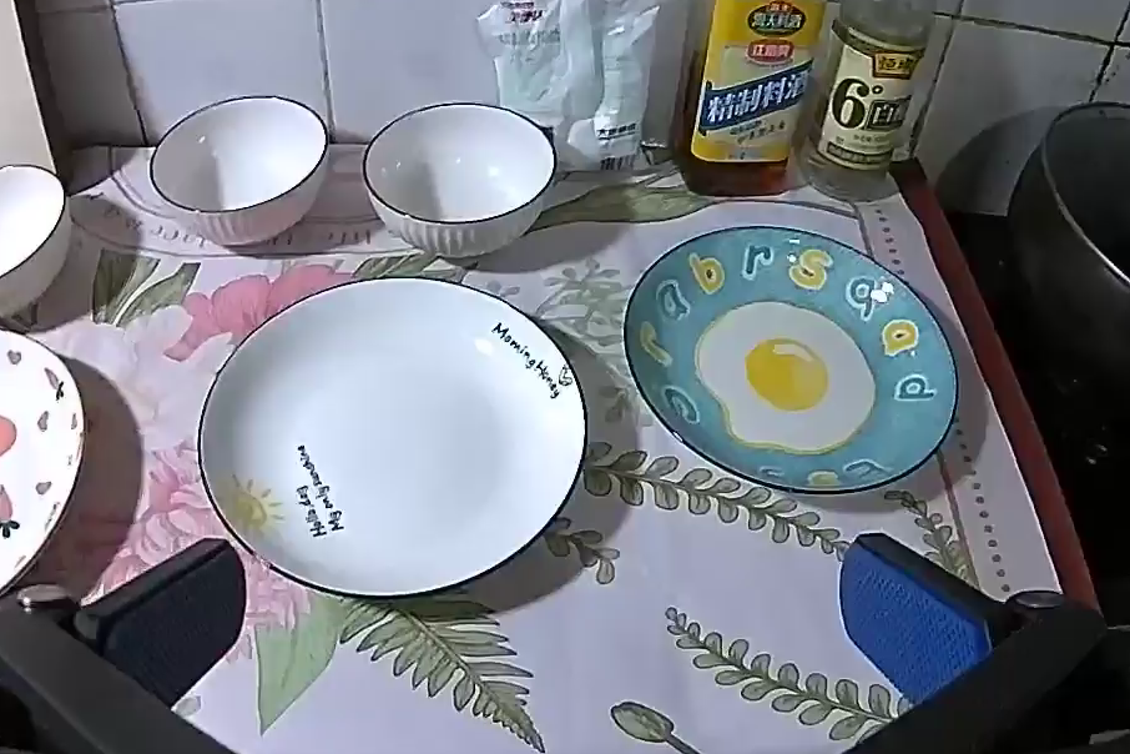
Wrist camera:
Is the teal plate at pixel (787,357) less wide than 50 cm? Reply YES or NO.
YES
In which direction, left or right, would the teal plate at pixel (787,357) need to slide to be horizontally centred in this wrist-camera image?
left
